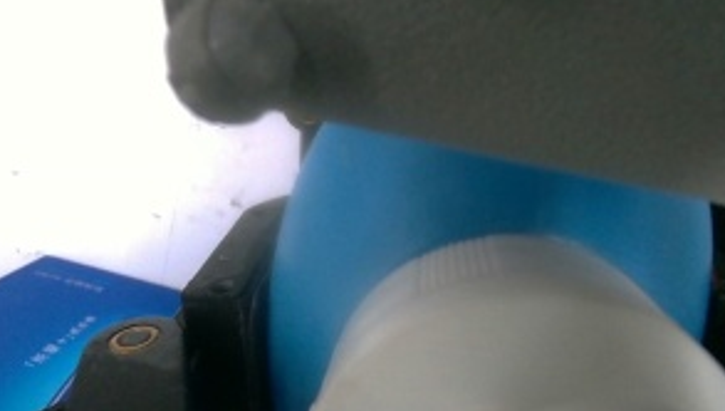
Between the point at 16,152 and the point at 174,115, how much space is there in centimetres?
11.8

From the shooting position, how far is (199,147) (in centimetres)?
36.6

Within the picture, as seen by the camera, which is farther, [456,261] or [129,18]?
[129,18]

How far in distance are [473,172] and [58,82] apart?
0.372 meters

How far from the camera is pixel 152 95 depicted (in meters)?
0.359

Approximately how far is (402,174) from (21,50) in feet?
1.247

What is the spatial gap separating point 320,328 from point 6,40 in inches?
15.06

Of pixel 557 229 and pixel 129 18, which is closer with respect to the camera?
pixel 557 229

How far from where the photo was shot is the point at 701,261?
0.075m

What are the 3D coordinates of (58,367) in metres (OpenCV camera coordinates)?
(-0.161, 0.086, 0.295)

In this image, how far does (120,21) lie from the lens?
0.347 metres

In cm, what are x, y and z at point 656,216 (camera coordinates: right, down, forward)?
(4.0, 0.2, 7.1)

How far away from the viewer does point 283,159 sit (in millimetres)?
363

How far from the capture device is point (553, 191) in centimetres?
6.7

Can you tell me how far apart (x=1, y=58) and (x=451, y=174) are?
0.395 metres

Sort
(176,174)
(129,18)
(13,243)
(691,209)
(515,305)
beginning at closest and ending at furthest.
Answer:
(515,305)
(691,209)
(129,18)
(176,174)
(13,243)

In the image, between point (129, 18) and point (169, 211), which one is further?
point (169, 211)

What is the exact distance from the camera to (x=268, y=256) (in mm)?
91

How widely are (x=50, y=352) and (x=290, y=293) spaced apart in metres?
0.284

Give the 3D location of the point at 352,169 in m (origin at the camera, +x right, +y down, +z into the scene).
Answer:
(-0.001, -0.005, 0.074)

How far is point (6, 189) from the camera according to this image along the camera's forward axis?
39.0 cm

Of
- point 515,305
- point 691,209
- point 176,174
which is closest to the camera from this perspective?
point 515,305

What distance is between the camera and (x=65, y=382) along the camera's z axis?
0.286 m
